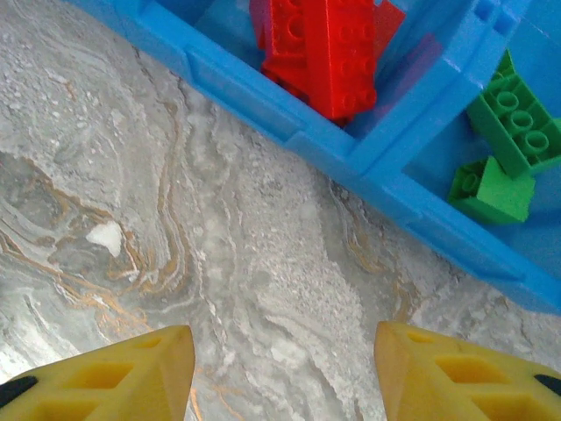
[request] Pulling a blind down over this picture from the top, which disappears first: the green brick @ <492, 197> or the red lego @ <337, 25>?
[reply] the red lego
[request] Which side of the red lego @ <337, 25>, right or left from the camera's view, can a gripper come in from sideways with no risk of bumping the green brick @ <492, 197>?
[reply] left
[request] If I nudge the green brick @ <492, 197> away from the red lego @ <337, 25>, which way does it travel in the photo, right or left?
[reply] right
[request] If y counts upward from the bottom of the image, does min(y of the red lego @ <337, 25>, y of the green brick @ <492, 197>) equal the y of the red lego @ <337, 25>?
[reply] no
